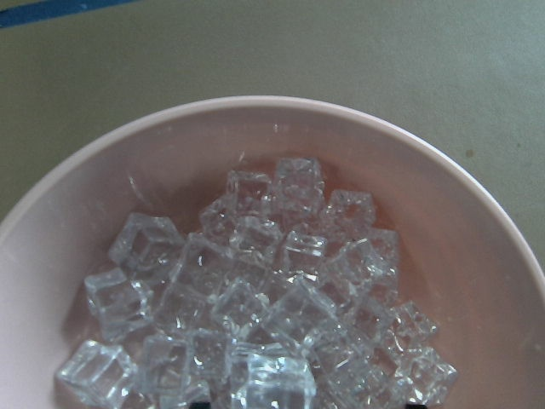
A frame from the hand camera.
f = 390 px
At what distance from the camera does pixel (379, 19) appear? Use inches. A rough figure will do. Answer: approx. 9 inches
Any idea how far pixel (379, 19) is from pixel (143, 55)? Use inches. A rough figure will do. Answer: approx. 5 inches
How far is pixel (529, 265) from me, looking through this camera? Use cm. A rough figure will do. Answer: approx. 15 centimetres
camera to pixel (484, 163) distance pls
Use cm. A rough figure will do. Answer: approx. 23 centimetres
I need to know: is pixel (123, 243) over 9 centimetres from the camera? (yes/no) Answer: yes
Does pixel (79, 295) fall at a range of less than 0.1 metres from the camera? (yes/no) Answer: no
